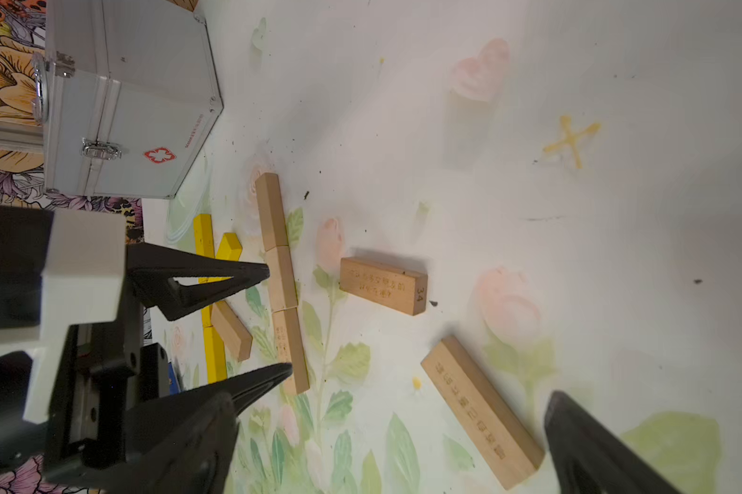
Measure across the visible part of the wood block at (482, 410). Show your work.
Actual span ~ 2.7 cm
Edge pixels: (462, 425), (500, 397)
Apparent span = sqrt((500 - 462)**2 + (425 - 397)**2) = 47 px
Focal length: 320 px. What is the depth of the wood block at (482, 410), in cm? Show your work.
Distance = focal length * actual span / apparent span = 320 * 2.7 / 47 = 18.4 cm
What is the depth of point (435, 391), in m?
0.218
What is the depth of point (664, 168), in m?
0.139
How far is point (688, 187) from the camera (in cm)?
13.4
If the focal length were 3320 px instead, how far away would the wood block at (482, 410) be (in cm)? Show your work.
Distance = focal length * actual span / apparent span = 3320 * 2.7 / 47 = 190.7 cm
